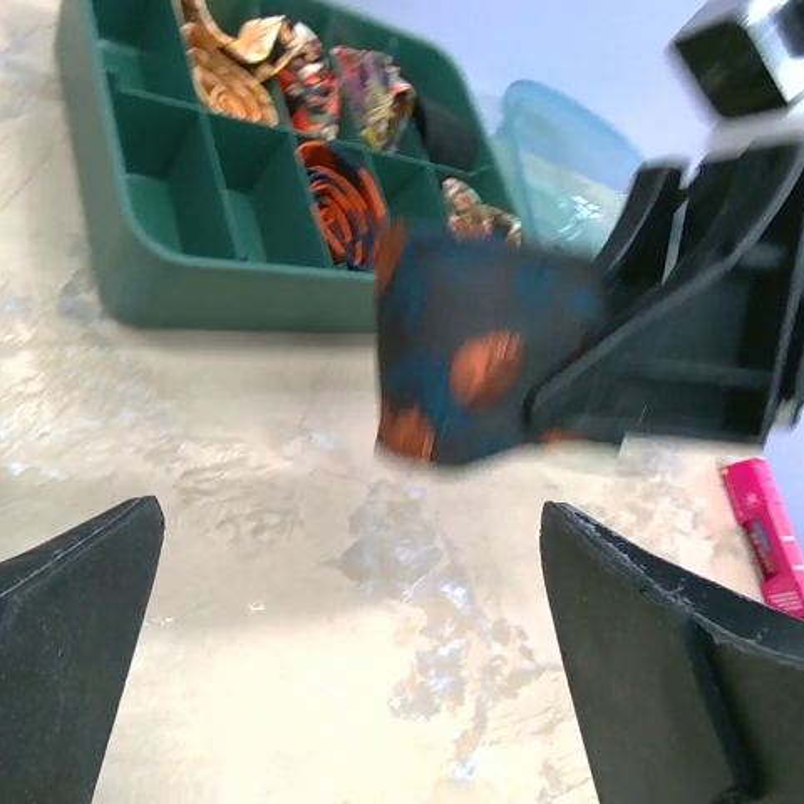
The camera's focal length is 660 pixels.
1. Lateral offset direction of the green tray located at (203, 235) relative to the TCP: left or right?
left
2. Give the depth of the green tray located at (203, 235) relative to the camera. Give it in mm.
roughly 384 mm
